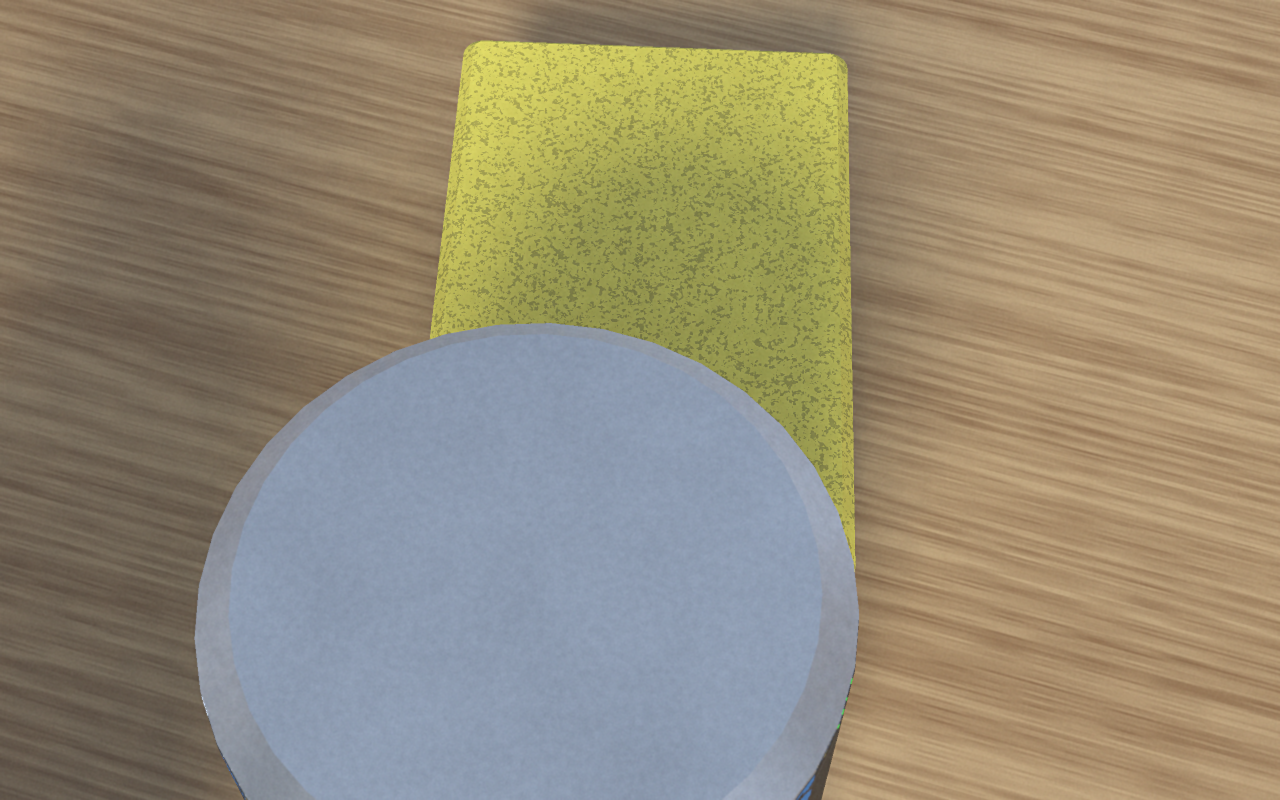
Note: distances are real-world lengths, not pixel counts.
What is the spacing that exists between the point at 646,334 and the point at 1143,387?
0.098 meters

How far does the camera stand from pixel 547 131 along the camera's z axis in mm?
324

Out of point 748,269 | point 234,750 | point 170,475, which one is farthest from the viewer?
point 170,475

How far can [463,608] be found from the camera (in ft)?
0.611

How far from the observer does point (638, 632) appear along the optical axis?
0.185 meters

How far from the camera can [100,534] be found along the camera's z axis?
1.071 ft

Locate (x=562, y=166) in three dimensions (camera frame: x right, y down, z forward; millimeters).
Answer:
(-13, -39, 321)

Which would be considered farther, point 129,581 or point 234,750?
point 129,581

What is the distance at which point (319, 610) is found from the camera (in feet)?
0.610

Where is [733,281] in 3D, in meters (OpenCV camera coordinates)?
(0.015, -0.019, 0.309)

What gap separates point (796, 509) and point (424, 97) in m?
0.206

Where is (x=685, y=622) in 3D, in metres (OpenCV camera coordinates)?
(0.004, 0.022, 0.186)

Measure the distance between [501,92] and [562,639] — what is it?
0.164 metres

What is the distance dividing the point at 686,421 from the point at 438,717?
0.040 m

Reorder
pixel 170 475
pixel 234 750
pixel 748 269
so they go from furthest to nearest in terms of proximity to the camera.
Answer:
pixel 170 475 → pixel 748 269 → pixel 234 750

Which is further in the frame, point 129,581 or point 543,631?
point 129,581

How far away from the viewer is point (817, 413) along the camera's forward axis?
296mm

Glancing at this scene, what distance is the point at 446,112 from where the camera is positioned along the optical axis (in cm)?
37.4

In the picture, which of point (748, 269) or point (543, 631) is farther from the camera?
point (748, 269)

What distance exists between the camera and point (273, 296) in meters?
0.352

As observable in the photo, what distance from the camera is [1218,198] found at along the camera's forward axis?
36.5cm

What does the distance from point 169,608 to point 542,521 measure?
0.147 metres

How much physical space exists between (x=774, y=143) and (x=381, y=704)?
6.55 inches
